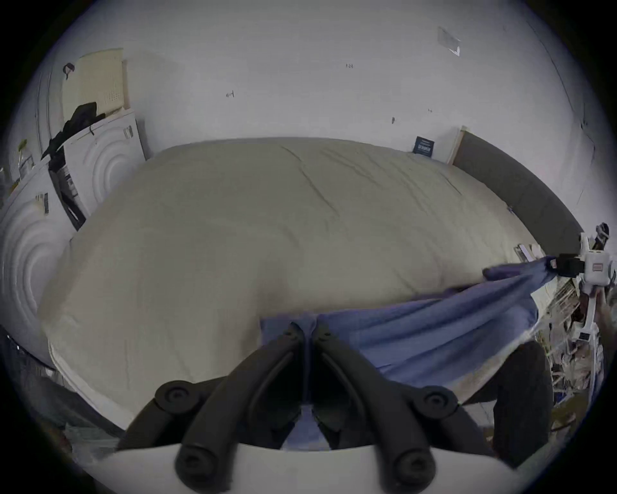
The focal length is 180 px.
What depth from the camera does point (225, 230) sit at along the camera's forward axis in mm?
318

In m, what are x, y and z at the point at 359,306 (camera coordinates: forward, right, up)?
(0.239, 0.071, -0.081)

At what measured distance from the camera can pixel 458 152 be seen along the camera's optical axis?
93.1 centimetres

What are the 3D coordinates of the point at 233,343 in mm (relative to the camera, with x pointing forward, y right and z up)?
(191, -92, -116)

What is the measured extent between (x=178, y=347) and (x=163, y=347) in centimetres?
2.7

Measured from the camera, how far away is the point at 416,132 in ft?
3.073

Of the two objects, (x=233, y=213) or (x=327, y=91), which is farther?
(x=327, y=91)

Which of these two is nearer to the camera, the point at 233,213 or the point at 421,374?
the point at 421,374

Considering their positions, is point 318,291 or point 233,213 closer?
point 318,291

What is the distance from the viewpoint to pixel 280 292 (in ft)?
0.803

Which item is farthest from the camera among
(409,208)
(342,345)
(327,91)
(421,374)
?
(327,91)

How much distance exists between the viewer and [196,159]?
0.585m

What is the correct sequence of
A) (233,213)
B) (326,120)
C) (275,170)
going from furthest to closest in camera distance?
(326,120), (275,170), (233,213)

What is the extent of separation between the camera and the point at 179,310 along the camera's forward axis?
0.206 meters

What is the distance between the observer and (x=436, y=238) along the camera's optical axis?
0.361 metres

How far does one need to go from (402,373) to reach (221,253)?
31.4 cm

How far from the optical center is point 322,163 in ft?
1.906

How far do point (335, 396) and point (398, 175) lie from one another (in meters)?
0.696

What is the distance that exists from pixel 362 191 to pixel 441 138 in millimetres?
1168

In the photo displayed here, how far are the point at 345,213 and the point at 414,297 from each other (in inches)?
8.60

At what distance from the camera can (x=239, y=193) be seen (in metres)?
0.410

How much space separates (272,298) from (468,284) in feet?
1.243

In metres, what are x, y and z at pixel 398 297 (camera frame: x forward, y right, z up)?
(0.251, 0.137, -0.076)
